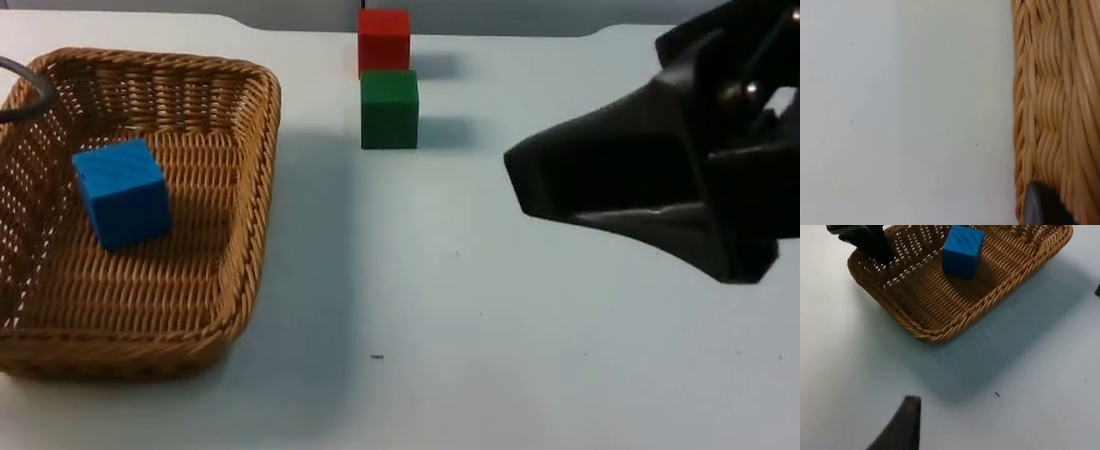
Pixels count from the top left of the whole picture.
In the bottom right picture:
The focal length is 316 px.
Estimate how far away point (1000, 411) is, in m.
0.392
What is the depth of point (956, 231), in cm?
47.6
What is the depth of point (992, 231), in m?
0.555
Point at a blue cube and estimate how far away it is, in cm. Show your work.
Position in the image: (963, 244)
Edges: (955, 275), (967, 227)
Size in the image = sqrt((967 - 955)^2 + (275 - 227)^2) = 49 px
Actual size ≈ 7.2 cm
Depth = focal length * actual size / size in the image = 316 * 7.2 / 49 = 46.4 cm
